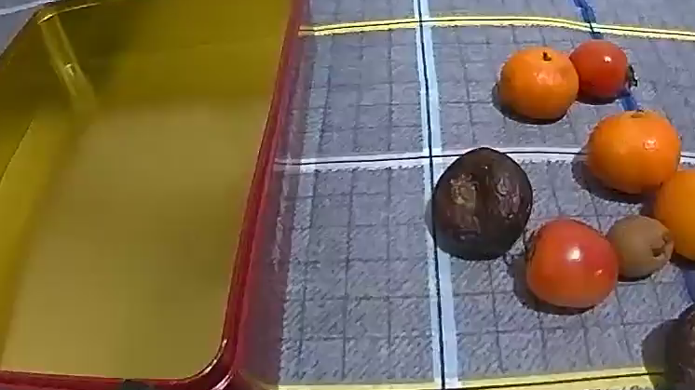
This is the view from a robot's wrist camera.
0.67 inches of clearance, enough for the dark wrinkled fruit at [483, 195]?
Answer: No
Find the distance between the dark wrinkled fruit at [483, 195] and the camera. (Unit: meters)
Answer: 0.213 meters
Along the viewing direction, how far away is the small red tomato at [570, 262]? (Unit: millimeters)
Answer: 192 millimeters
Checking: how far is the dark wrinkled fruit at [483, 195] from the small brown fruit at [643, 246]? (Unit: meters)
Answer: 0.064 meters
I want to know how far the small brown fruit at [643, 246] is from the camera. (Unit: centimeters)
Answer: 20.0 centimeters
